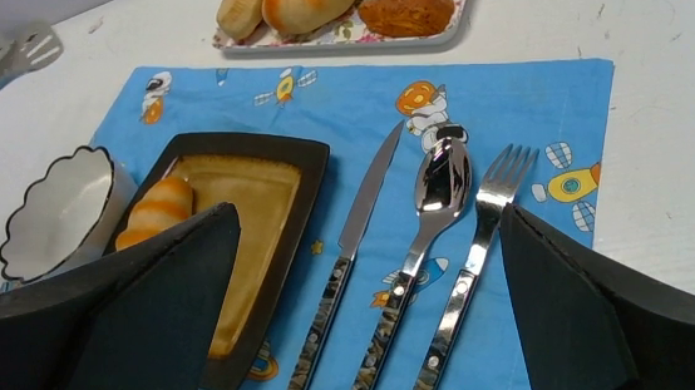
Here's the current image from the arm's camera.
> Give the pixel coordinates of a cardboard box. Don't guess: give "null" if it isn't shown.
null
> Find any cutlery. Give the pixel, then the depth in metres. Don't guess: give "null" if it isn't shown.
(439, 217), 0.334m
